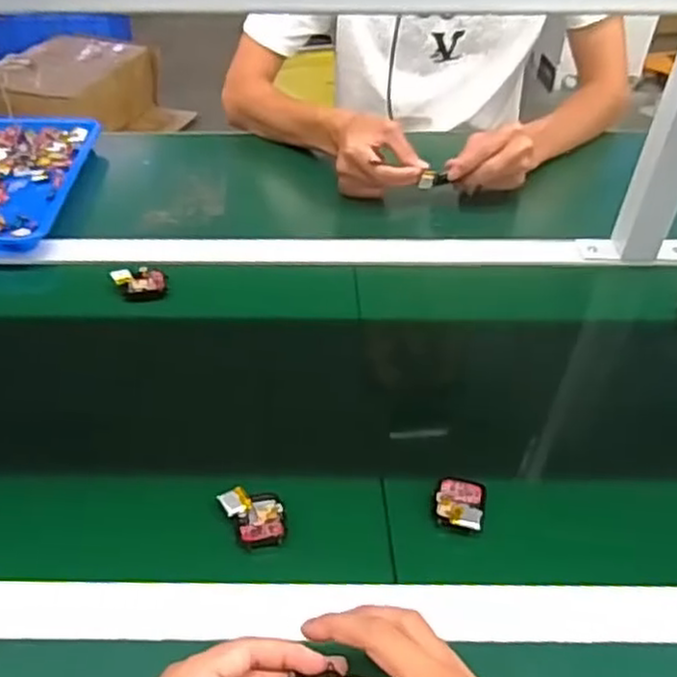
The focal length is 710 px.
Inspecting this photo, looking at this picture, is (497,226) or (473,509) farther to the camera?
(497,226)

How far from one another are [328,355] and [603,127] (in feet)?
2.02

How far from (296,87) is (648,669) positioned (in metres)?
1.82

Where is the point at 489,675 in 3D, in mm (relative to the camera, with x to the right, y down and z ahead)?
(93, 211, 431)

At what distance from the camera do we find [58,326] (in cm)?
126.7

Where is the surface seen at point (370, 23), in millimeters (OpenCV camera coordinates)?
(38, -411, 984)

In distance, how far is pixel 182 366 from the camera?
53.34 inches

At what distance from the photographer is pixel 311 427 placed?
4.648 ft

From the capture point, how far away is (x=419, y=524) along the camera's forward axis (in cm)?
52.3

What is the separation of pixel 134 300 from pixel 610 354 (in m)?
0.53

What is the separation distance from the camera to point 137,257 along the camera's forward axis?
76.6 cm

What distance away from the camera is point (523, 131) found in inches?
32.88

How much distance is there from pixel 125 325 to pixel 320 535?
91.0cm

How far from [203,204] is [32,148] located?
26.2cm

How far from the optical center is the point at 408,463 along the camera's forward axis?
1.33m

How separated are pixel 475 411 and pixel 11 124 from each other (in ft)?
2.72

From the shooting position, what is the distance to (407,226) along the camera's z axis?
34.37 inches

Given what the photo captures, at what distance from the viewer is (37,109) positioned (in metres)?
2.23

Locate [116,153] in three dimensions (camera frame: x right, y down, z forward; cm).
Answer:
(-30.9, -25.1, 98.1)
